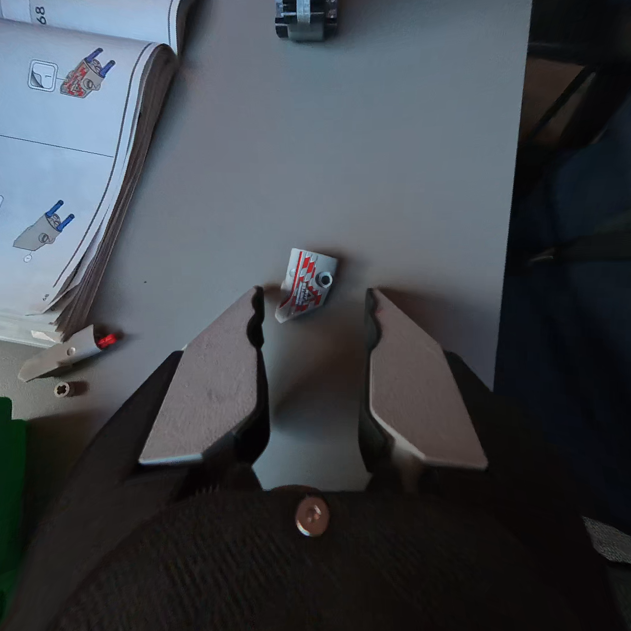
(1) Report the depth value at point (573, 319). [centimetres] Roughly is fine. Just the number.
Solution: 20
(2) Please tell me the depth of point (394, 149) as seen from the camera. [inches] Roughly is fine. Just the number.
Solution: 7
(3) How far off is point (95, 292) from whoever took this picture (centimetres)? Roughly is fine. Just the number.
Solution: 16
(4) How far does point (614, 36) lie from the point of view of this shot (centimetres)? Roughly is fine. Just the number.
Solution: 29
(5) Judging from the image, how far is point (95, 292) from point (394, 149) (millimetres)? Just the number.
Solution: 191
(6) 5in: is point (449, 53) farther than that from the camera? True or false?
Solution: True.
